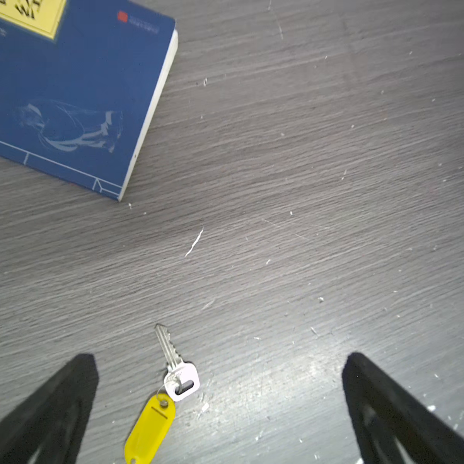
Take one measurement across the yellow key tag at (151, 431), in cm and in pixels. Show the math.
True span ≈ 2.3 cm
Edge pixels: (135, 423), (164, 438)
Span in the image = sqrt((164 - 135)^2 + (438 - 423)^2) = 33 px
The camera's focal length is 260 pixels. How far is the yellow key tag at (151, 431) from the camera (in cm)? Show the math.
Distance from the camera = focal length * true span / span in the image = 260 * 2.3 / 33 = 18.1 cm
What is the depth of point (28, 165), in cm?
18.2
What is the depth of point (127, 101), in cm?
18.9
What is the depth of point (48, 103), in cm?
18.3
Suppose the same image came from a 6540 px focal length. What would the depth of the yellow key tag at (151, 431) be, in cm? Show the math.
Distance from the camera = focal length * true span / span in the image = 6540 * 2.3 / 33 = 455.8 cm
